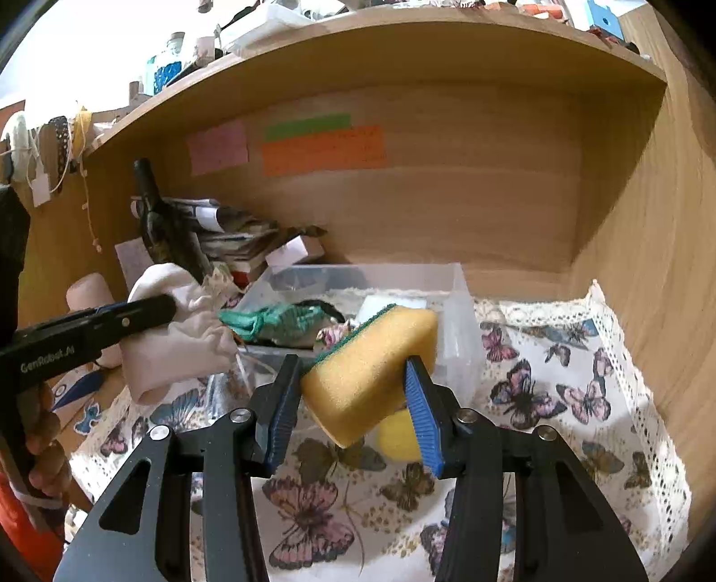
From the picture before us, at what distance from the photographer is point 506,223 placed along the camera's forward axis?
0.379 m

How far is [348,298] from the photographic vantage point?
1.366 ft

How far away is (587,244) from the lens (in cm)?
30.7

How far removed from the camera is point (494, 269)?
0.419 meters

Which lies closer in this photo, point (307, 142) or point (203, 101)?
point (203, 101)

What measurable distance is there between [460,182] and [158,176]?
591 millimetres

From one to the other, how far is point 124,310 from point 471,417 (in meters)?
0.174

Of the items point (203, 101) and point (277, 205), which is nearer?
point (203, 101)

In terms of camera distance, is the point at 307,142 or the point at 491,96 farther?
the point at 307,142

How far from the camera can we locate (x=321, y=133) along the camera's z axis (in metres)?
0.381

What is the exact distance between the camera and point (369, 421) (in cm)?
11.1

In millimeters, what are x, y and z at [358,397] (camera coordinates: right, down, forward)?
(0, 42, 104)

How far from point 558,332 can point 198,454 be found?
389 millimetres

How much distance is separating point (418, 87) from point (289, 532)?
519 millimetres

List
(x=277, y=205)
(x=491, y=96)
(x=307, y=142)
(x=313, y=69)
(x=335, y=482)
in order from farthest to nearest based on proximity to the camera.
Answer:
(x=277, y=205), (x=307, y=142), (x=491, y=96), (x=313, y=69), (x=335, y=482)

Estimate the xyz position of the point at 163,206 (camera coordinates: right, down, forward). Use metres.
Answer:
(-0.283, -0.125, 0.321)

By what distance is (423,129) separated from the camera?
1.134ft

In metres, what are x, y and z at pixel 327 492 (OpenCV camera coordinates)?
(-0.023, 0.158, 0.177)

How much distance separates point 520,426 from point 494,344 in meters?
0.111

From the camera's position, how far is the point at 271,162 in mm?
421

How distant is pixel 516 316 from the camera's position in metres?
0.336

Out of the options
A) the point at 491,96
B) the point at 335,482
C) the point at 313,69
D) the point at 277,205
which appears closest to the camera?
the point at 335,482

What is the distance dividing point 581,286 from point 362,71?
42.6 cm
